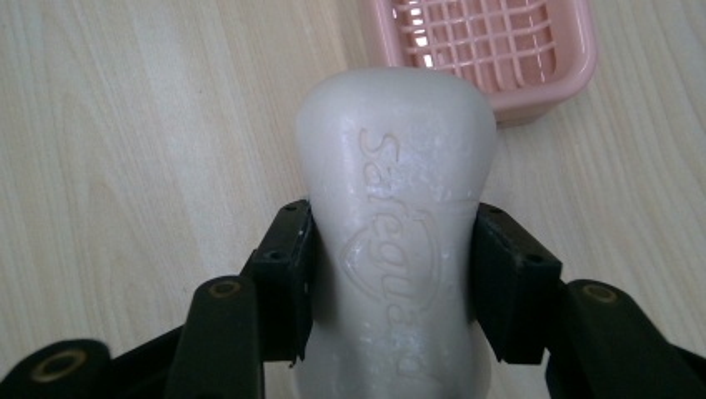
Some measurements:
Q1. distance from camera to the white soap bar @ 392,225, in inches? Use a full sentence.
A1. The white soap bar @ 392,225 appears at a camera distance of 2.6 inches.

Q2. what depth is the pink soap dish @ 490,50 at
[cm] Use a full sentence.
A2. From the viewpoint of this photo, the pink soap dish @ 490,50 is 16.1 centimetres away.

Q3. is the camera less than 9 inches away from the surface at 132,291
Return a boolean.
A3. true

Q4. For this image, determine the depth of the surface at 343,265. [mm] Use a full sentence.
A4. The surface at 343,265 is at a depth of 69 millimetres.

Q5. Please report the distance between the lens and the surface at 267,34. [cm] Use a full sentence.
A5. The surface at 267,34 is at a depth of 17.4 centimetres.

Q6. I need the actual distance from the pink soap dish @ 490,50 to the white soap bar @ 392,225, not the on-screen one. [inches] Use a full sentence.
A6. Measured in 3D, the distance from the pink soap dish @ 490,50 to the white soap bar @ 392,225 is 5.1 inches.

